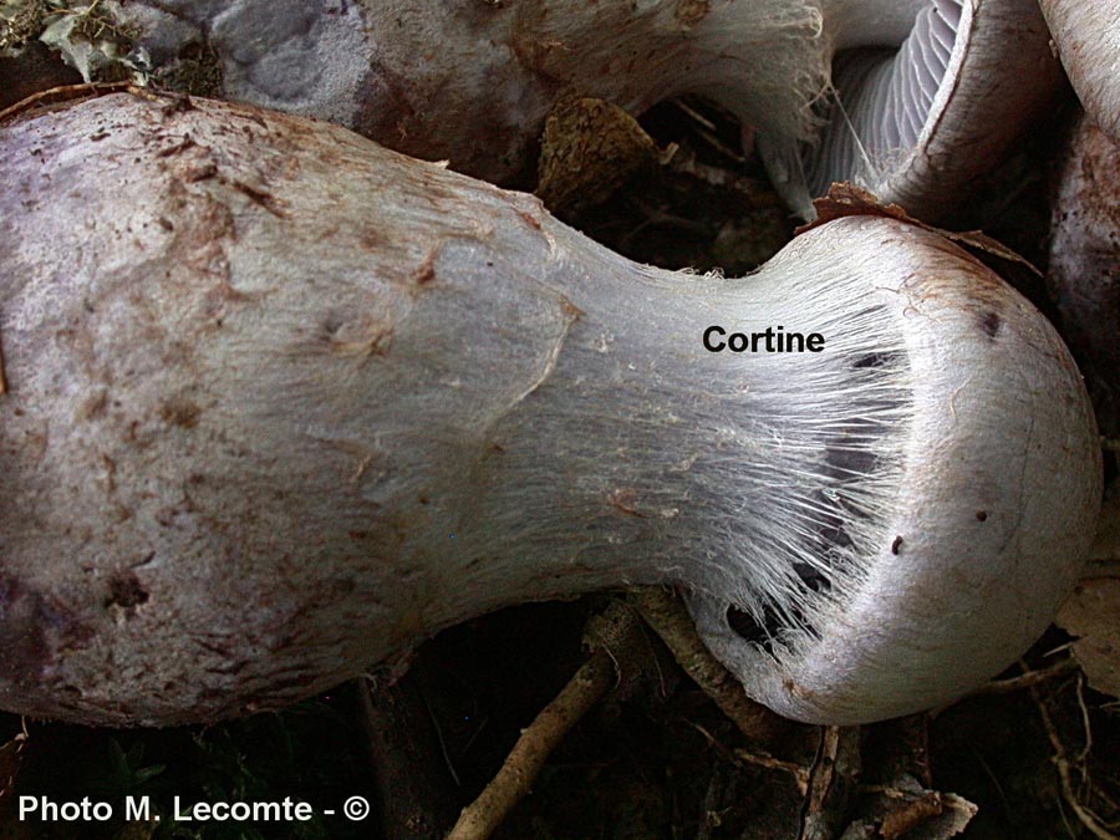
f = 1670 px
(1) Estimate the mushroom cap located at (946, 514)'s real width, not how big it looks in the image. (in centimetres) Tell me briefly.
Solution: About 3.6 cm.
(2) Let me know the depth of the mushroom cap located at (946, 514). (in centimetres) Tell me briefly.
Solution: It's roughly 13.0 cm from the lens.
